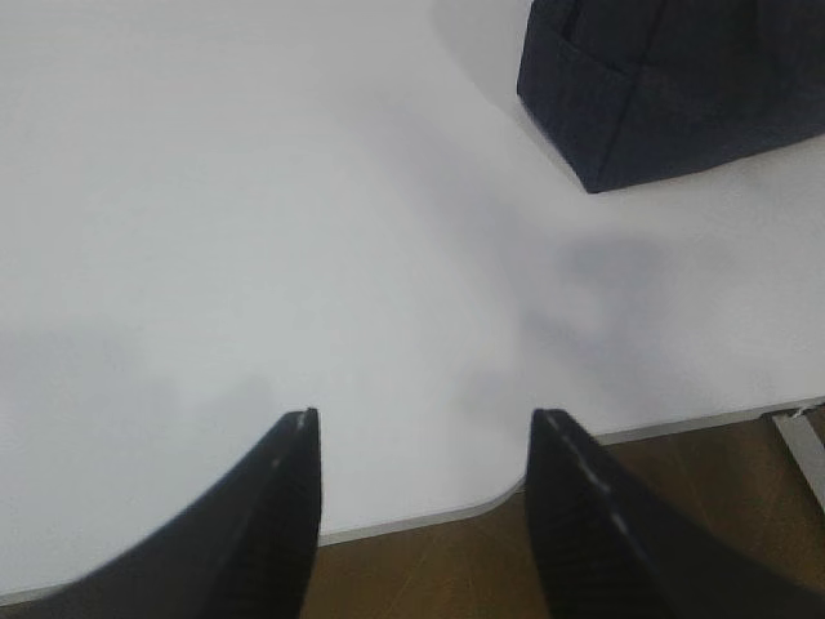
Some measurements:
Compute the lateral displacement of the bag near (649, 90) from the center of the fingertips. Estimate: 14.3 cm to the right.
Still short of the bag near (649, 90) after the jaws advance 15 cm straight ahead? Yes.
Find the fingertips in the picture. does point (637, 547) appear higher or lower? Point (637, 547) is lower in the picture.
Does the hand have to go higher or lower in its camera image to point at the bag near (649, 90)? Move the hand up.
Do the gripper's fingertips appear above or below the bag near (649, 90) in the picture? The gripper's fingertips appear below the bag near (649, 90) in the picture.
